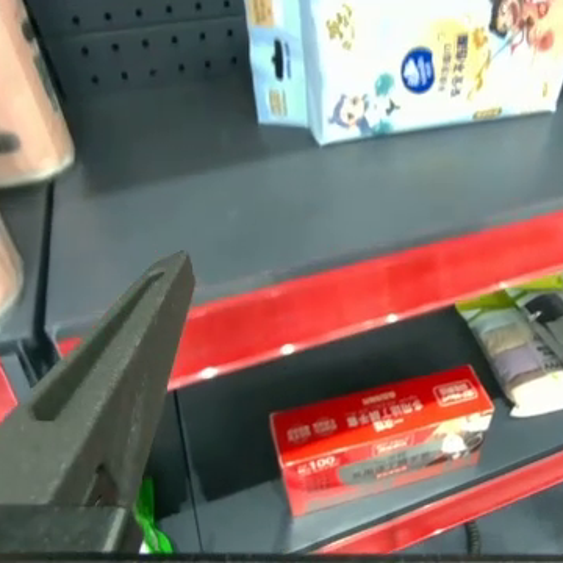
Query: A crop window starts centred on the image; to bring it closer to the matching cartoon-printed tissue pack, should it slide left or right?
Result: right
Query: Pushing the matching cartoon-printed tissue pack leftward: does that bring it nearer the image centre?
Result: yes
